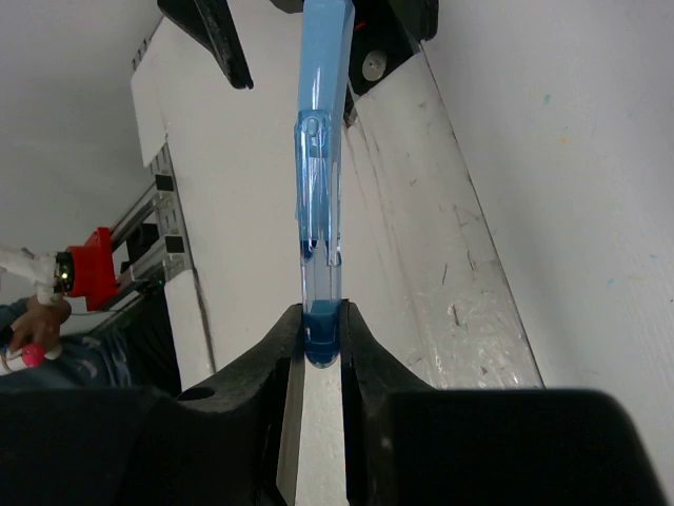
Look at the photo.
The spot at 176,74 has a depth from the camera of 27.2 in.
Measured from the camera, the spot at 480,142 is 13.1 in away.
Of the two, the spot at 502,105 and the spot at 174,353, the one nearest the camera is the spot at 502,105.
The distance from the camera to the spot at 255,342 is 22.1 in.
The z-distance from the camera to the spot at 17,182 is 42.3 in.
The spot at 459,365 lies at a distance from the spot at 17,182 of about 48.1 in.
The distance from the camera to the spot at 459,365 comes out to 14.0 in.
